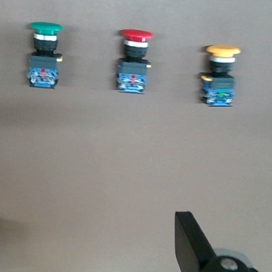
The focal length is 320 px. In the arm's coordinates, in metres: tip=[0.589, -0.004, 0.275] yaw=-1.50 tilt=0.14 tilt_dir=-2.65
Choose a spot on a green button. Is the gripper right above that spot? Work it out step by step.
Green button: pixel (44, 56)
Where the gripper would land: (78, 94)
Offset right in the picture ≈ -0.039 m
Offset up in the picture ≈ 0.055 m
Picture right, in the arm's axes = (cos(yaw), sin(yaw)) = (cos(-1.50), sin(-1.50)) = (0.071, -0.997)
Picture up, in the arm's axes = (-sin(yaw), cos(yaw)) = (0.997, 0.071)
Move = offset right * picture right + offset up * picture up = -0.039 * (0.071, -0.997) + 0.055 * (0.997, 0.071) = (0.052, 0.043) m
New position = tip + move = (0.589, -0.004) + (0.052, 0.043) = (0.641, 0.039) m
Distance to move = sqrt(0.052^2 + 0.043^2) = 0.067 m
Lined up (within 0.02 m)? 0.067 >= 0.02, so no
